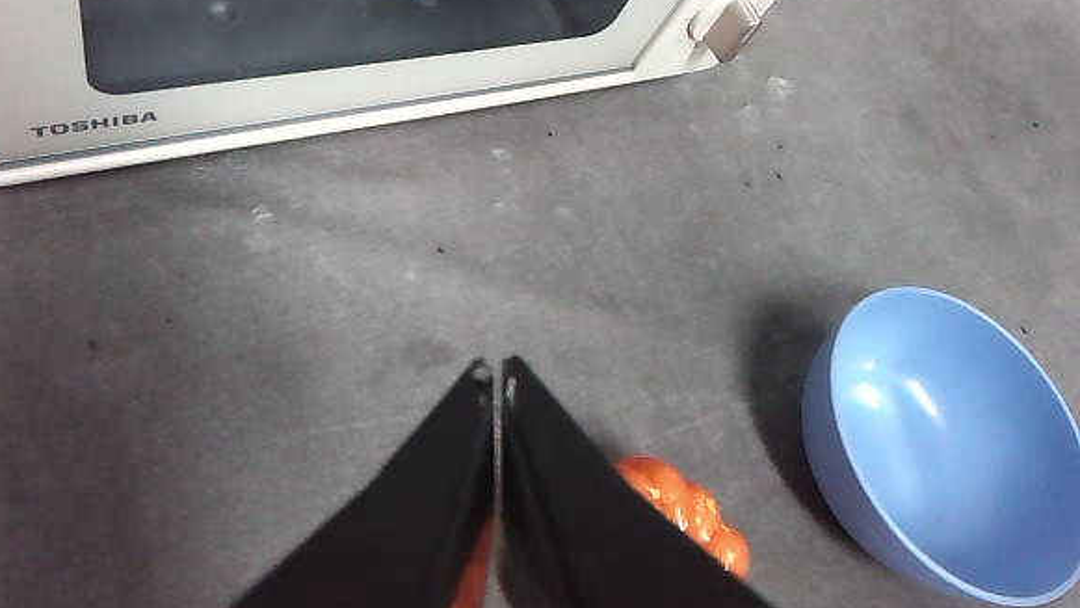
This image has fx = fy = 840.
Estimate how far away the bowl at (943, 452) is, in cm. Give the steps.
True span: about 13.6 cm
Edges: (940, 292), (940, 586)
Span in the image = 586 - 292 = 294 px
Distance = focal length * true span / span in the image = 840 * 13.6 / 294 = 38.9 cm
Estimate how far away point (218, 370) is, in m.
0.327
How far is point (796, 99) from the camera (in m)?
0.532
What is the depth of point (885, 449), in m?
0.413
